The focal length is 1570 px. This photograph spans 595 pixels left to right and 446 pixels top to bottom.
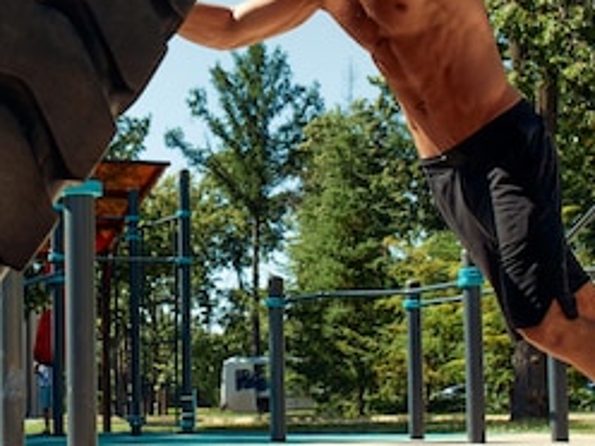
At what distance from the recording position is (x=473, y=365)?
33.1 feet

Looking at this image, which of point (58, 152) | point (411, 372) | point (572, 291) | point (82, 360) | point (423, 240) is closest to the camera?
point (58, 152)

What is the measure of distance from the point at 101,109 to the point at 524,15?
18.1m

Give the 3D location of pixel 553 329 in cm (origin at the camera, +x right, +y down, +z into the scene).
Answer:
(64, 27, 409)

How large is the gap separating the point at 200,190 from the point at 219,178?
3.12 m

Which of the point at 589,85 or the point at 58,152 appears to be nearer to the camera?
the point at 58,152

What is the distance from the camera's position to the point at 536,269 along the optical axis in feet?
13.1

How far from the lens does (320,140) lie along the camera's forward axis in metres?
41.0

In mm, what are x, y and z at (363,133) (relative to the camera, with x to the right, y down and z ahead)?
(1617, -2224, 39073)

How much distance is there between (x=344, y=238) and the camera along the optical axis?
37864 millimetres

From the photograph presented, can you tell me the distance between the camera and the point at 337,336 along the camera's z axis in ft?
120

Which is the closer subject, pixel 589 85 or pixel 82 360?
pixel 82 360

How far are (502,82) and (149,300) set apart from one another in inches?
1597

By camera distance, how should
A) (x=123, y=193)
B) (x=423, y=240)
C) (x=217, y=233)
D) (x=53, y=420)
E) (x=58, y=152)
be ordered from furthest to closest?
(x=217, y=233)
(x=423, y=240)
(x=123, y=193)
(x=53, y=420)
(x=58, y=152)

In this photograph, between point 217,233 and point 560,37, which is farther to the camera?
point 217,233

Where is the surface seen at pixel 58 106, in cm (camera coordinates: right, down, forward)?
(-41, -20, 268)

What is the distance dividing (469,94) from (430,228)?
33.6 meters

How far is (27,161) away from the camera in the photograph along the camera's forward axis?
2.67 metres

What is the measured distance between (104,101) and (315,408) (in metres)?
36.7

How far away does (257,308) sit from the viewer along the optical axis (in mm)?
42073

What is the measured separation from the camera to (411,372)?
11.7 m

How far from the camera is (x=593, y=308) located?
4.16 meters

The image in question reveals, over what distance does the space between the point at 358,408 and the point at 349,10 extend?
108 ft
